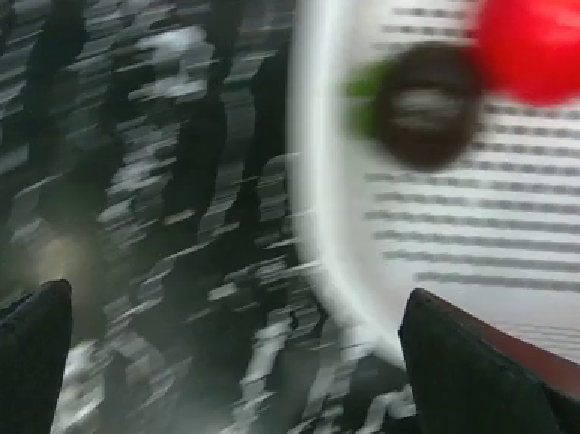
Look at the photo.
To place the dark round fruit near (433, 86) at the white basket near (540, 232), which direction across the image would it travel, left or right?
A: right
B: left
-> A: right
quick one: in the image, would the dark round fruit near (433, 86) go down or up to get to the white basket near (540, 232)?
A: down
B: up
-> A: down
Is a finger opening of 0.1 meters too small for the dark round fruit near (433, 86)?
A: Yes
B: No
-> B: No
